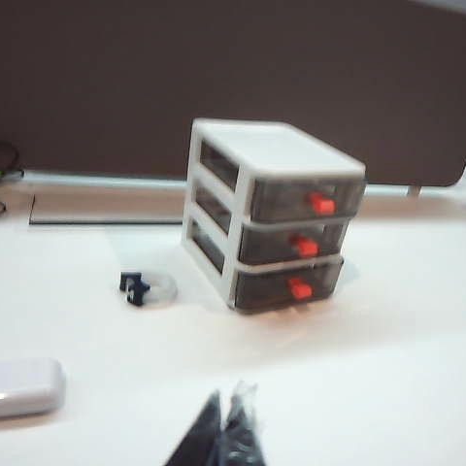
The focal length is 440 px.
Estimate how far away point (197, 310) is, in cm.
44.9
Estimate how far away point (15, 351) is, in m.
0.359
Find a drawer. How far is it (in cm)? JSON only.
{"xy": [282, 288], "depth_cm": 46.5}
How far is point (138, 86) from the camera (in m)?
0.633
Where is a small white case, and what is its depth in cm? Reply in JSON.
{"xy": [28, 385], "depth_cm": 30.7}
